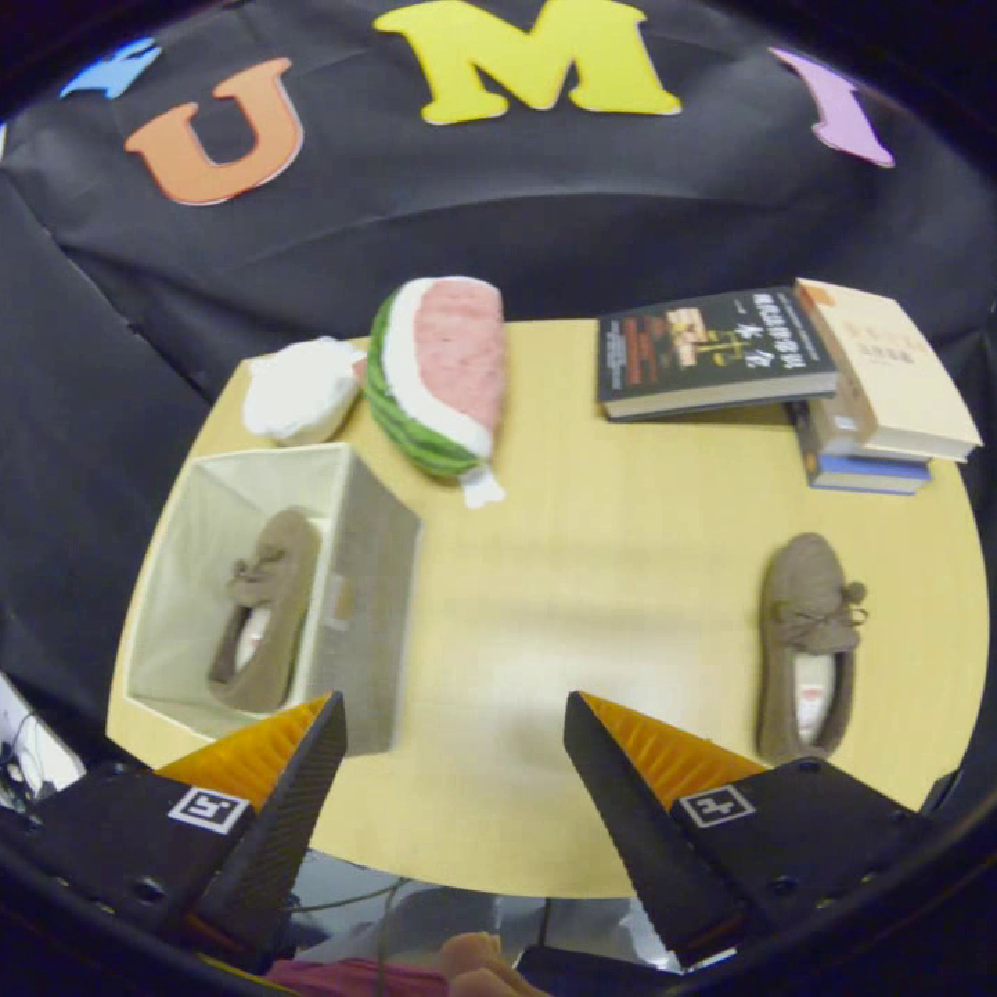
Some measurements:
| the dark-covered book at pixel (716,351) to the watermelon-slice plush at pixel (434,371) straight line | 30.0 cm |
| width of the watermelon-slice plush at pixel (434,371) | 14.2 cm |
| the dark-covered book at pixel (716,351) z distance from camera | 39.3 cm |
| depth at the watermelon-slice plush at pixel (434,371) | 41.2 cm |
